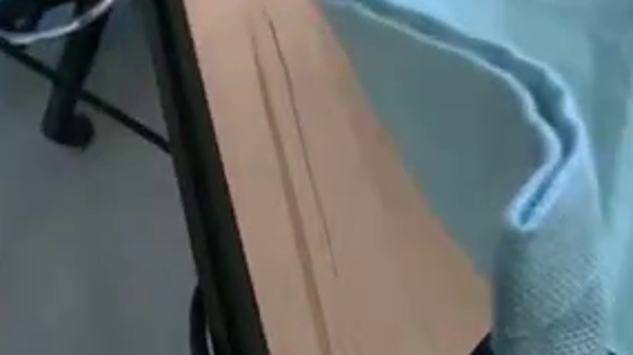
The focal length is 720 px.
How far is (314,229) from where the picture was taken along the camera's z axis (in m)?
0.257

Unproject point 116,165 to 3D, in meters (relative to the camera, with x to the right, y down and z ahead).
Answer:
(-0.338, -0.018, 1.366)

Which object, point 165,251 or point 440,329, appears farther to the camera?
point 165,251

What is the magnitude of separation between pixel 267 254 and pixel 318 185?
30mm

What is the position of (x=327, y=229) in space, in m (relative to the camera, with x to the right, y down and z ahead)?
(0.005, 0.018, 0.255)

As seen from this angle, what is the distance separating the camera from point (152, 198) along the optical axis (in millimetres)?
1297

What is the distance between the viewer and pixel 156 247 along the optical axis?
1.250 metres

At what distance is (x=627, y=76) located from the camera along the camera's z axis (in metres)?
0.215

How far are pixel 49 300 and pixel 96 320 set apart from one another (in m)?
0.114

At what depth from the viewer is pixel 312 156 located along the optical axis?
27.0cm

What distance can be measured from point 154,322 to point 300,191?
982mm

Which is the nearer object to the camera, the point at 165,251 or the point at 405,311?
the point at 405,311

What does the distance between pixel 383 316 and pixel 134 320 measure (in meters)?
1.043

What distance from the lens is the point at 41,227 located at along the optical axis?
1.396 meters

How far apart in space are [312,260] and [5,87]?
148.5cm

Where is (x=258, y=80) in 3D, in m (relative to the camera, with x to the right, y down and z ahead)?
(-0.021, -0.037, 0.297)

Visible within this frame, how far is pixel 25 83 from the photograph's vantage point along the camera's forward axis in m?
1.574

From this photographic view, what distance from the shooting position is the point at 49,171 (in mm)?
1441

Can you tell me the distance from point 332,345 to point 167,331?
3.222 feet

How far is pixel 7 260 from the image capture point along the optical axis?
4.605 feet
